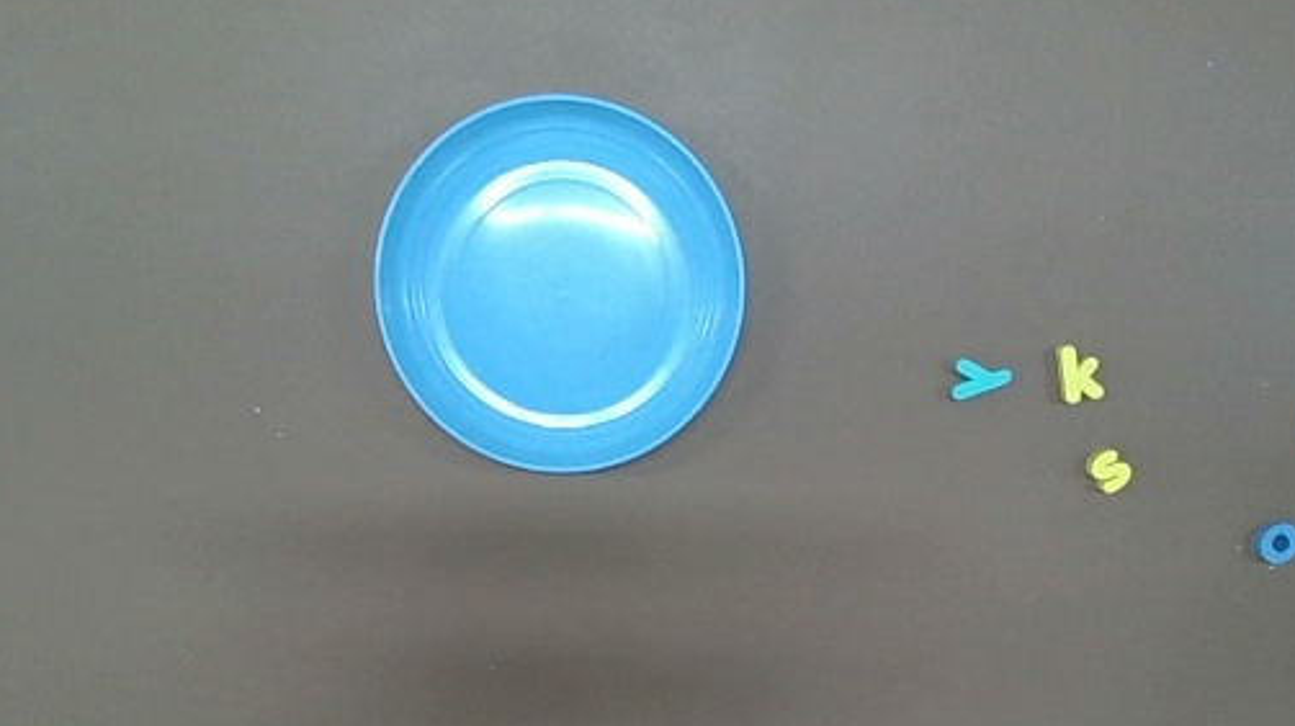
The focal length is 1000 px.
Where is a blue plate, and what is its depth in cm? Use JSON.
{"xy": [559, 266], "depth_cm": 54.7}
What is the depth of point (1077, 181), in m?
0.55
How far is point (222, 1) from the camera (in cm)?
52.1
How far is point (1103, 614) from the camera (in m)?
0.61
